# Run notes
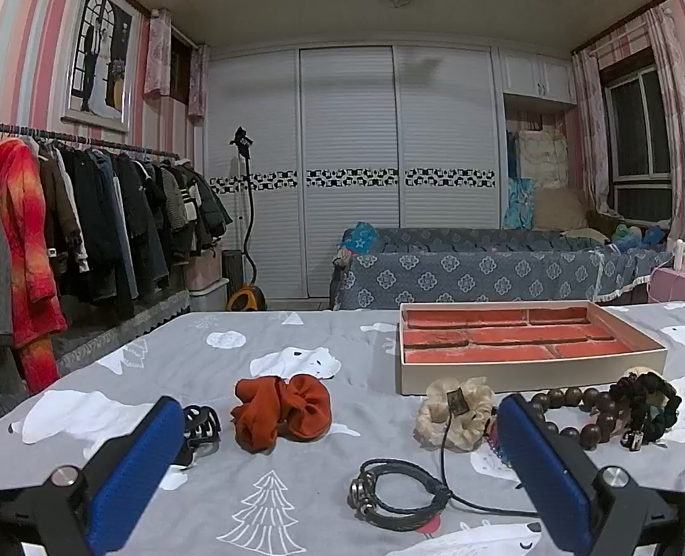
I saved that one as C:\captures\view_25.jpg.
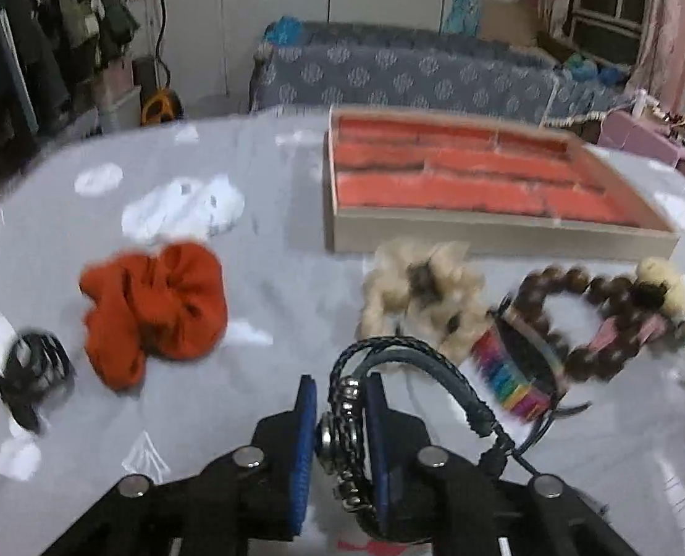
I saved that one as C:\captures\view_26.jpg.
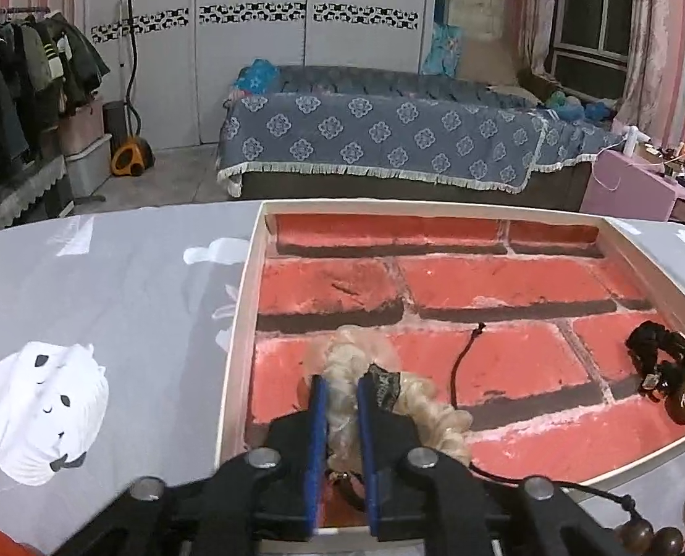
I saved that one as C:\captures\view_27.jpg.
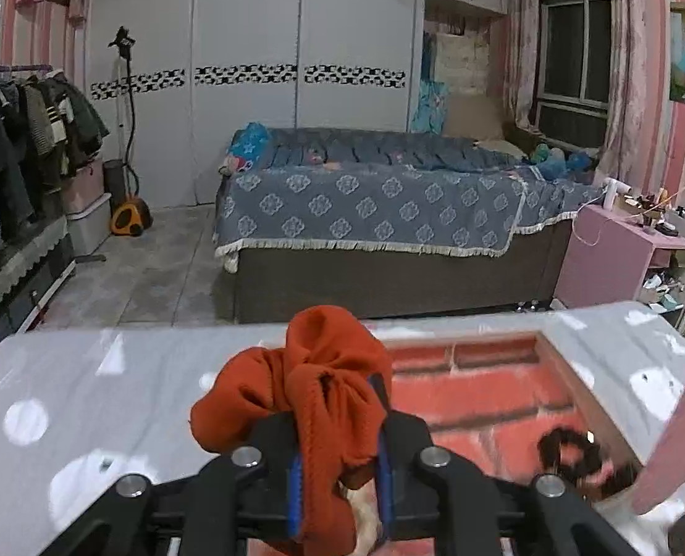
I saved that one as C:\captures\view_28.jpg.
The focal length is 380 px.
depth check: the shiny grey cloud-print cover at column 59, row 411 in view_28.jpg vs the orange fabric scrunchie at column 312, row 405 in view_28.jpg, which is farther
shiny grey cloud-print cover

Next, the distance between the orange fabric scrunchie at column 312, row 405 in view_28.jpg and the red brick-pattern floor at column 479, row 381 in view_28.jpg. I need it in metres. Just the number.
0.3

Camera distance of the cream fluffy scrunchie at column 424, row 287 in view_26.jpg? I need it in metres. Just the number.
0.2

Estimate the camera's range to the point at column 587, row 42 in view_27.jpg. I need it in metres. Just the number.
2.2

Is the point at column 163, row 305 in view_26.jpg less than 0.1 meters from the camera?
No

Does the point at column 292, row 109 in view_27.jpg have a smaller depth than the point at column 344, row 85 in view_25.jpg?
Yes

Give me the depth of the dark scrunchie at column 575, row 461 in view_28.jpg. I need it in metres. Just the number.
0.3

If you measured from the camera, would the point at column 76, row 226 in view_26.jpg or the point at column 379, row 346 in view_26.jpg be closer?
point at column 379, row 346 in view_26.jpg

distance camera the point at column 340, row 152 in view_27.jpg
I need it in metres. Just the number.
1.3

